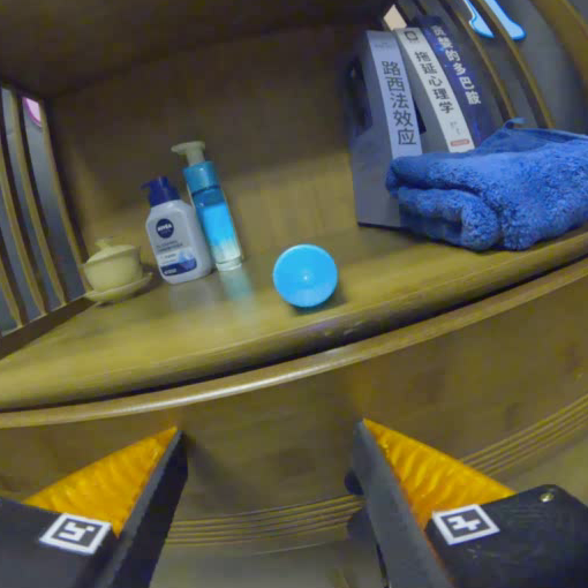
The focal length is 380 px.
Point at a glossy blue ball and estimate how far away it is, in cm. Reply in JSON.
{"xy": [306, 276], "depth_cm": 17.9}
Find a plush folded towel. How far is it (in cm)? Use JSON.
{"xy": [520, 185], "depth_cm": 16.6}
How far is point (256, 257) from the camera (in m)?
0.47
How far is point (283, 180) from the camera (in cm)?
49.9
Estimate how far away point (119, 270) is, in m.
0.42
